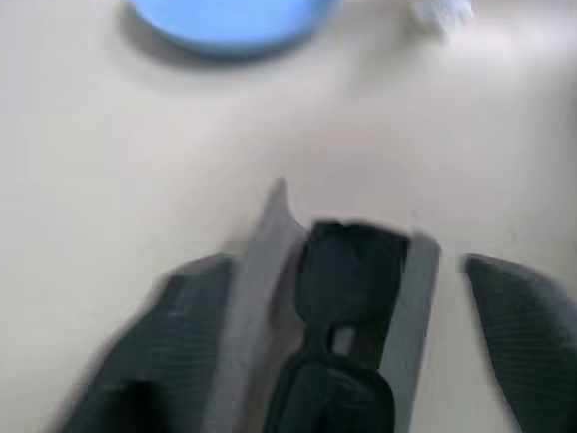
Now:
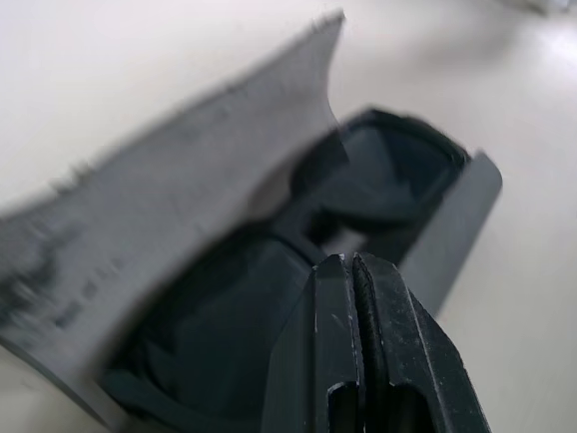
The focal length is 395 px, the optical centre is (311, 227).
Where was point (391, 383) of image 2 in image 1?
on the gripper
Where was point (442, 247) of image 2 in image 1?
[415, 311]
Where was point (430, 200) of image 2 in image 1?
[395, 278]
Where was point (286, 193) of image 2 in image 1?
[293, 302]
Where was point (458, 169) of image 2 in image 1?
[408, 243]
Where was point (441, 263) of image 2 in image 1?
[418, 322]
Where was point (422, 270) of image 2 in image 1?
[405, 337]
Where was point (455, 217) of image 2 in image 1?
[418, 282]
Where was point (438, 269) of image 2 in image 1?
[417, 328]
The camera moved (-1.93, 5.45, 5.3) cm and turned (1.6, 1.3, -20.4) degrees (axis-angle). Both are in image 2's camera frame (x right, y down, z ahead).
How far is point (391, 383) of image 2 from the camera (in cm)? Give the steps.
Same point in image 1: it moves with the camera, so can't triangulate
Estimated depth ≈ 5.7 cm
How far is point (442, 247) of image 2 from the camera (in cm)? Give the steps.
Same point in image 1: (415, 311)
Lens distortion: small
With the camera's turn undone = (415, 311) rotated by (-1.6, -1.3, 20.4) degrees = (369, 352)
Shift in y = 352 − 247 = 105 px
Pixels from centre = 352 − 227 = 125 px
Depth = (focal length × move down − pixels from centre × move ahead) / shift = (395 × 5.45 − 125 × 5.3) / 105 = (2152.75 − 662.5) / 105 = 1490.25 / 105 = 14.2 cm
